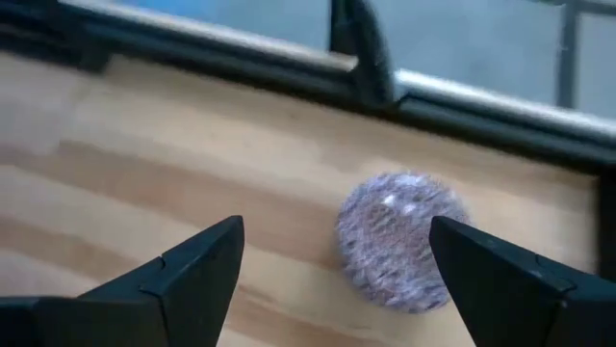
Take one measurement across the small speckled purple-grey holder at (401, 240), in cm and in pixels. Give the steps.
True size ≈ 6.2 cm
Edges: (380, 305), (416, 174)
Size in the image = √((416 - 380)² + (305 - 174)²) = 136 px
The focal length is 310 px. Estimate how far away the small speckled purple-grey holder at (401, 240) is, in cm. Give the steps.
Distance = focal length · true size / size in the image = 310 · 6.2 / 136 = 14.1 cm
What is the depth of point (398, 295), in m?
0.13
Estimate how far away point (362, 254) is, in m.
0.14
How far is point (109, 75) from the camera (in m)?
0.22
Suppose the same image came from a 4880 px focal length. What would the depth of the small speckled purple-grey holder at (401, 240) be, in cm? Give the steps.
Distance = focal length · true size / size in the image = 4880 · 6.2 / 136 = 222.5 cm
